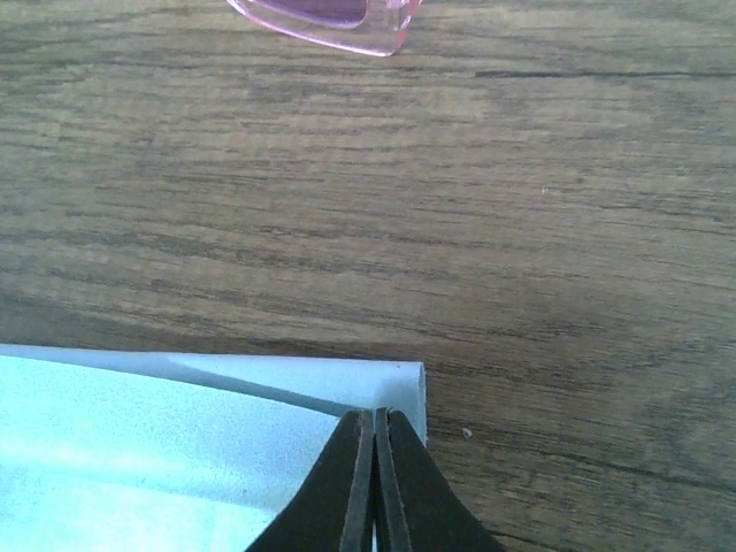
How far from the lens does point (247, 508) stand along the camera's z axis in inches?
4.36

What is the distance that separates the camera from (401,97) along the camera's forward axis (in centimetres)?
13.6

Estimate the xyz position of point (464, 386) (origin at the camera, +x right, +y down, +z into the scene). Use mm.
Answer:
(25, 28, 114)

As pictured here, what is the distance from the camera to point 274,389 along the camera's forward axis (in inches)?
4.42

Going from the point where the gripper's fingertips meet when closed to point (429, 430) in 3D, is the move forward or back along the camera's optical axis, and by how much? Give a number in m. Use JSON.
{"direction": "forward", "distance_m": 0.018}

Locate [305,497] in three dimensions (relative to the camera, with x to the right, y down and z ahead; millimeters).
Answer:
(-8, 30, 60)

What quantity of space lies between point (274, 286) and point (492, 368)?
64 mm

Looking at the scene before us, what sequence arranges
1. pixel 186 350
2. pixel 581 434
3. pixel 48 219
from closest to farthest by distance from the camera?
pixel 581 434 < pixel 186 350 < pixel 48 219

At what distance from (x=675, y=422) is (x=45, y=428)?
162 millimetres

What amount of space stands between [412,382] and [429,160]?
0.06m

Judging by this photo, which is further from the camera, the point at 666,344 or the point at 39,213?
the point at 39,213

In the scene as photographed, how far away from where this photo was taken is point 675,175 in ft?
0.38

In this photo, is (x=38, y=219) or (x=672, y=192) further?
(x=38, y=219)

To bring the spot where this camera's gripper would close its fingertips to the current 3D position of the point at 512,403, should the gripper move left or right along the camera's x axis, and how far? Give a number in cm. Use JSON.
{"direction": "right", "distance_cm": 3.5}

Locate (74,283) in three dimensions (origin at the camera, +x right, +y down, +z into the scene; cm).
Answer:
(-9.5, 0.2, 14.4)

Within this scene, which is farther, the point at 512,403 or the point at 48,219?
the point at 48,219

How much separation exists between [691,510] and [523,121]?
10.4 centimetres

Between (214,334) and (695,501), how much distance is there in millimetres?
126

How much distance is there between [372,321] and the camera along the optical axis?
0.12m

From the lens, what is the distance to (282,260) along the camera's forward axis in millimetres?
132

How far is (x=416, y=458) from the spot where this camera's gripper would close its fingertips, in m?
0.03

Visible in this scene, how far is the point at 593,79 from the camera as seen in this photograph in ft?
0.41

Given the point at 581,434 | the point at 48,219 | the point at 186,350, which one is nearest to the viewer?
the point at 581,434

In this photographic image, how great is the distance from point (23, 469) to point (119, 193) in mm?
86

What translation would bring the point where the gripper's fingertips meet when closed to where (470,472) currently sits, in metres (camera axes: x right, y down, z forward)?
(0.024, 0.013, 0.014)

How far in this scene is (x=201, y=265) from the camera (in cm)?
13.7

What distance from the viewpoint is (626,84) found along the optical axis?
0.12 meters
